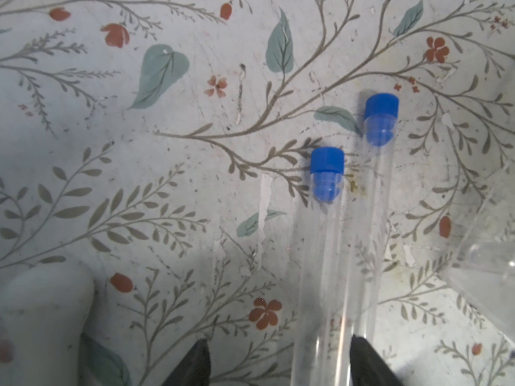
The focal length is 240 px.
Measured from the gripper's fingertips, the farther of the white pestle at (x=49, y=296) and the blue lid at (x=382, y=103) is the blue lid.
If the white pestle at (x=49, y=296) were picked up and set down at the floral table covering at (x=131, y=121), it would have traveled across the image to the right.
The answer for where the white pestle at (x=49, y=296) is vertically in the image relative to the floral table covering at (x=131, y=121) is down.
